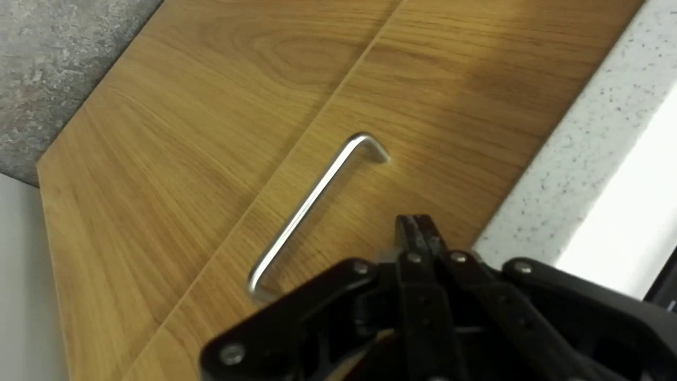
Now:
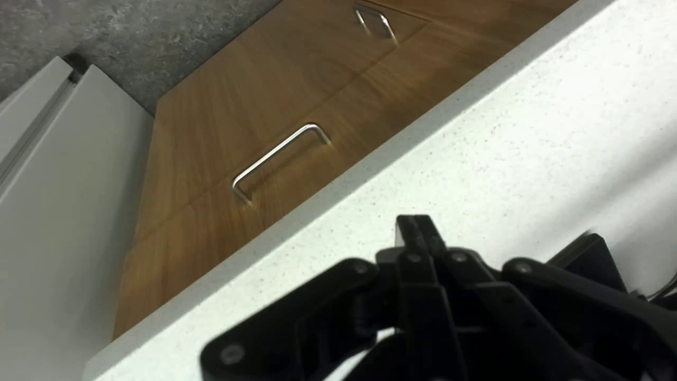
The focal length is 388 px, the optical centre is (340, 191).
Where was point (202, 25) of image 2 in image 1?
[67, 50]
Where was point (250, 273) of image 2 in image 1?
out of view
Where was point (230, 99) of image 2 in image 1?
[153, 135]
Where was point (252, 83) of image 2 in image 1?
[178, 104]
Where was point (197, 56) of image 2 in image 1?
[74, 93]
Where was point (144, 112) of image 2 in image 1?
[21, 185]
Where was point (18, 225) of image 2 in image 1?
out of view
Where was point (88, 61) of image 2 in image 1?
out of view
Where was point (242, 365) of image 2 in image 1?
on the gripper
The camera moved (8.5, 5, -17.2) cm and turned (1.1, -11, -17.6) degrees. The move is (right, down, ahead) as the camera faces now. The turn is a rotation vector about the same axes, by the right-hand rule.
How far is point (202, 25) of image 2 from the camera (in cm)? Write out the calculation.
Same point in image 1: (67, 50)
Lens distortion: small
Without the rotation = (67, 50) rotated by (-1.1, 11, 17.6) degrees = (213, 14)
Shift in x = 213 − 202 = 11 px
Pixels from centre = 213 − 340 = -127 px
Depth = (focal length × move right − pixels from centre × move ahead) ÷ shift = (388 × 8.5 − (-127) × (-17.2)) ÷ 11 = (3298 − 2184.4) ÷ 11 = 1113.6 ÷ 11 = 101.2 cm
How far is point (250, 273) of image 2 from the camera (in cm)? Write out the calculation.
Same point in image 1: out of view, so can't triangulate
Depth by eye ≈ 30.9 cm
